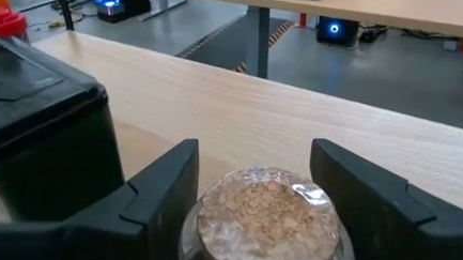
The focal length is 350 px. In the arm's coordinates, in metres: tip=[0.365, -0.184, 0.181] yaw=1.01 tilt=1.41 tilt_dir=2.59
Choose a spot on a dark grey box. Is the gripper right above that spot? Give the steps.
Dark grey box: at (13, 121)
Where the gripper would land: (259, 250)
Offset right in the picture ≈ -0.050 m
Offset up in the picture ≈ -0.029 m (measured parallel to the ground, though from here the point appears above the landing spot)
Picture right, in the arm's axes = (cos(yaw), sin(yaw)) = (cos(1.01), sin(1.01)) = (0.532, 0.847)
Picture up, in the arm's axes = (-sin(yaw), cos(yaw)) = (-0.847, 0.532)
Move = offset right * picture right + offset up * picture up = -0.050 * (0.532, 0.847) + (-0.029) * (-0.847, 0.532) = (-0.002, -0.058) m
Target = tip + move = (0.365, -0.184) + (-0.002, -0.058) = (0.363, -0.242) m
Length of the move = sqrt((-0.002)^2 + (-0.058)^2) = 0.058 m
Lined up (within 0.02 m)? 0.058 >= 0.02, so no
